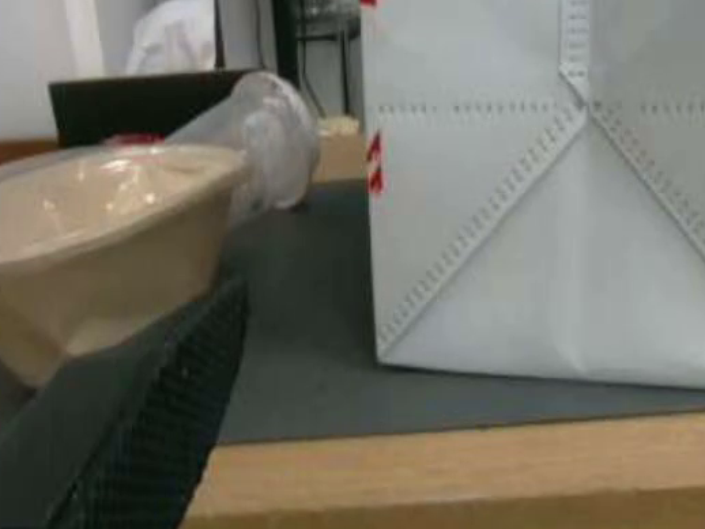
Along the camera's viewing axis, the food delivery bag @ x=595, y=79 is 25 cm out.
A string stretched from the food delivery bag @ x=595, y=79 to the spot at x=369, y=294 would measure 18 cm.
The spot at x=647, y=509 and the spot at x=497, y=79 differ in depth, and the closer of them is the spot at x=647, y=509.
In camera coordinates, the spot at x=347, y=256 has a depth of 46 cm.
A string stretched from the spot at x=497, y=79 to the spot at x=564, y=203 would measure 5 cm.
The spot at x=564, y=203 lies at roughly 26 cm from the camera.
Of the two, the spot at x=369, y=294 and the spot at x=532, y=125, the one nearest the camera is the spot at x=532, y=125.
